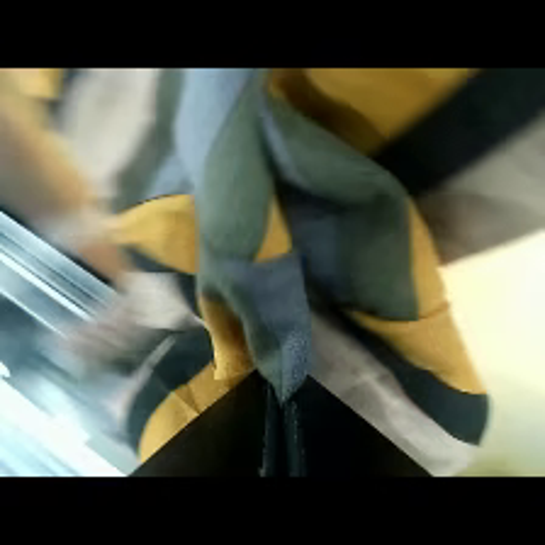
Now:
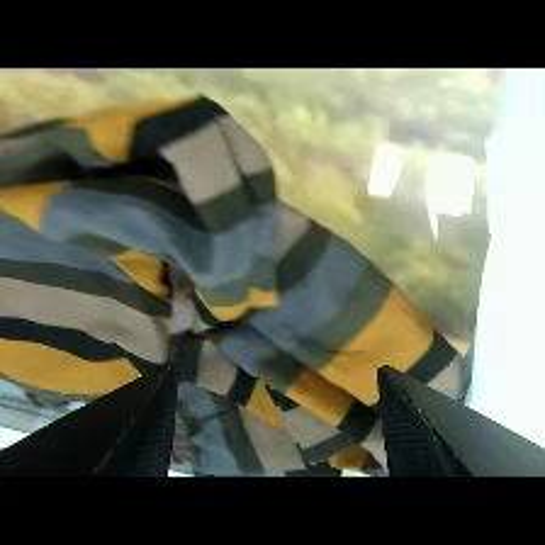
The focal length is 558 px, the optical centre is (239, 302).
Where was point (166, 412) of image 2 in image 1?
on the gripper
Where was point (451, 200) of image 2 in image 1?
out of view
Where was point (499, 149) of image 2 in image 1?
out of view
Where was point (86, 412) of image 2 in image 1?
on the gripper
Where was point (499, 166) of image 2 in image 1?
out of view
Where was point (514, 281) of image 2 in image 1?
out of view
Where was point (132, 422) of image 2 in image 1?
on the gripper
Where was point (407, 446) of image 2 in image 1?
on the gripper
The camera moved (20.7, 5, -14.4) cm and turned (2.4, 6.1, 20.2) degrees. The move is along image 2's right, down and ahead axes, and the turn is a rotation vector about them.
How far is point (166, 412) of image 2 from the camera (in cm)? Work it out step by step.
Same point in image 1: it moves with the camera, so can't triangulate
Depth by eye ≈ 16.9 cm
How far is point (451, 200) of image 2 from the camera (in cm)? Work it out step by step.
Same point in image 1: out of view, so can't triangulate
Depth by eye ≈ 21.1 cm
